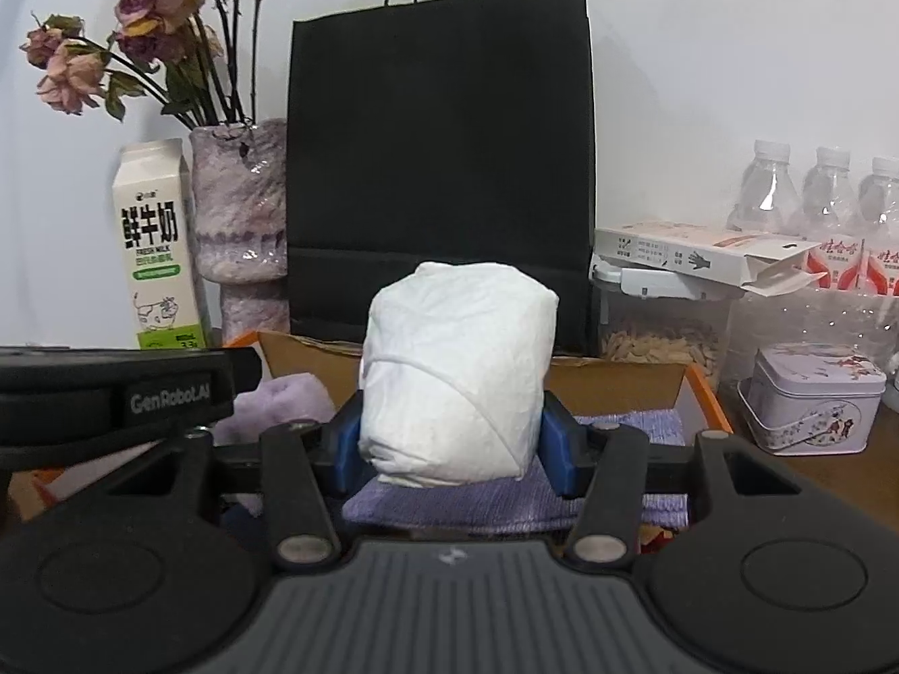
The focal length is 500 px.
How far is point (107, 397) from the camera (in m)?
0.082
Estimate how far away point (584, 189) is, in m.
0.322
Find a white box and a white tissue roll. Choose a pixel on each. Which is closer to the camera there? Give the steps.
White box: at (150, 188), depth ≈ 40.8 cm
White tissue roll: at (458, 346), depth ≈ 12.5 cm
Compare the depths: 12.5 < 40.8
Answer: white tissue roll
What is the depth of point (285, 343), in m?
0.372
